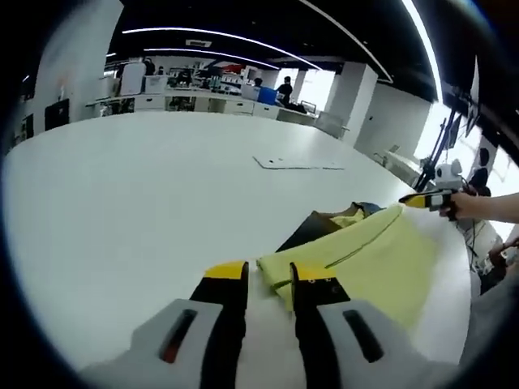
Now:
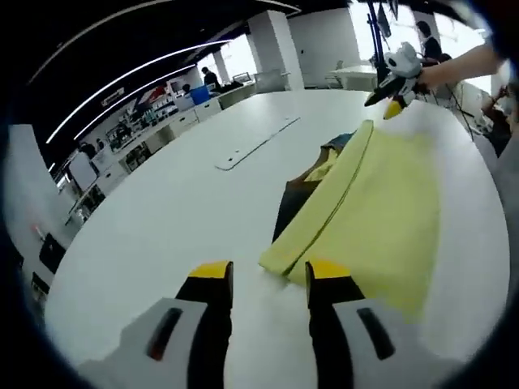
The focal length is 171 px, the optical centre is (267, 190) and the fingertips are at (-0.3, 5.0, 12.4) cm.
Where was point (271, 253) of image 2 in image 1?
[273, 261]
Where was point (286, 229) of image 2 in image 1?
[294, 249]
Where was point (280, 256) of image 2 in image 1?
[279, 267]
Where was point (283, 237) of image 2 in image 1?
[288, 254]
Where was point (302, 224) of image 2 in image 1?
[310, 253]
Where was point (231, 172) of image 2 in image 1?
[267, 172]
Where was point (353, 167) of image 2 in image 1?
[372, 234]
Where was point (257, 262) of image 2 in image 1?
[256, 261]
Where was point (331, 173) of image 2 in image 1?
[353, 227]
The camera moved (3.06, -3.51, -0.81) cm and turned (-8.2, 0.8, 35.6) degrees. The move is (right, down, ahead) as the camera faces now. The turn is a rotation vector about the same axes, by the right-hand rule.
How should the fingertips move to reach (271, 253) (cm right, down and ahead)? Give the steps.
Same point in image 1: (273, 261)
Lens distortion: small
Without the rotation = (273, 261) rotated by (8.2, -0.8, -35.6) degrees = (302, 220)
Disparity in y = 220 - 253 = -33 px
Pixels from centre = 220 - 190 = 30 px
Depth = (focal length · move down - pixels from centre · move ahead) / disparity = (171 · (-3.51) - 30 · (-0.81)) / (-33) = (-600.21 - (-24.3)) / (-33) = -575.91 / (-33) = 17.5 cm
Right of the camera ≈ 0.4 cm
Down from the camera ≈ 6.8 cm
From the fingertips = (right, down, depth) - fingertips = (0.4, 6.8, 17.5) - (-0.3, 5.0, 12.4) = (0.7, 1.8, 5.1) cm
Between the fingers? no
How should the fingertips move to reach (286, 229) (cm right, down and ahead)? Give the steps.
Same point in image 1: (294, 249)
Lens distortion: small
Without the rotation = (294, 249) rotated by (8.2, -0.8, -35.6) degrees = (312, 199)
Disparity in y = 199 - 229 = -30 px
Pixels from centre = 199 - 190 = 9 px
Depth = (focal length · move down - pixels from centre · move ahead) / disparity = (171 · (-3.51) - 9 · (-0.81)) / (-30) = (-600.21 - (-7.29)) / (-30) = -592.92 / (-30) = 19.8 cm
Right of the camera ≈ 2.3 cm
Down from the camera ≈ 4.7 cm
From the fingertips = (right, down, depth) - fingertips = (2.3, 4.7, 19.8) - (-0.3, 5.0, 12.4) = (2.6, -0.3, 7.4) cm
Between the fingers? no
